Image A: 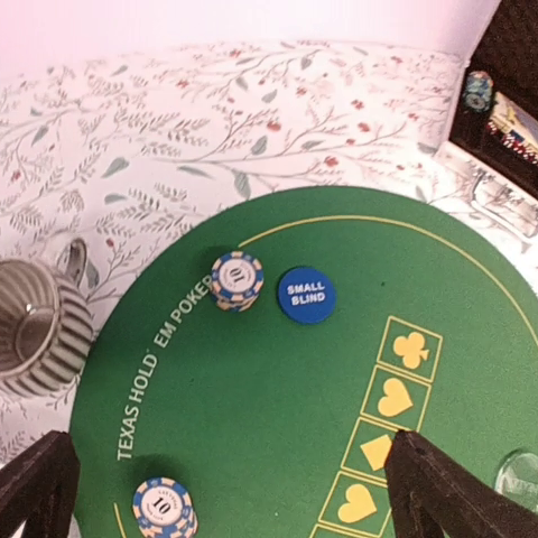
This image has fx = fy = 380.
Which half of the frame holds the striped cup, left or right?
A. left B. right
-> A. left
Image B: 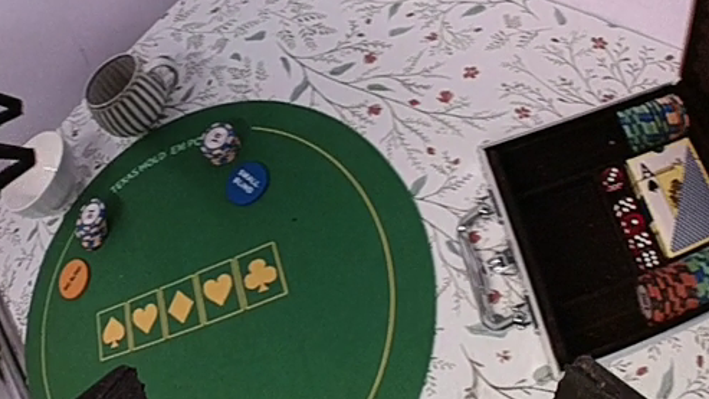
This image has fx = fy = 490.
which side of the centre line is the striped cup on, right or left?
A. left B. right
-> A. left
